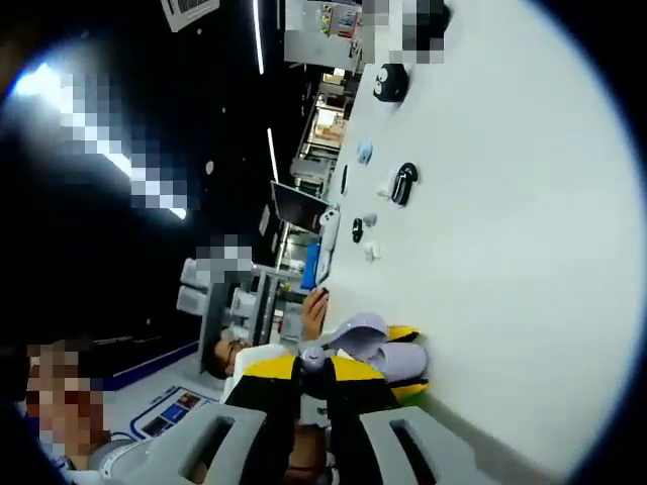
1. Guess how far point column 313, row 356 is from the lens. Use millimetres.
110 mm
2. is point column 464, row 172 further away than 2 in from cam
yes
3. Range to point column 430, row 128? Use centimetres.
14.3 cm
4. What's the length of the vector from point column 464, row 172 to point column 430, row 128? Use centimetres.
7.6 cm
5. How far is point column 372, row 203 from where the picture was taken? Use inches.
12.0 in
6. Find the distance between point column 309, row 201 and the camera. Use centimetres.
75.3 cm
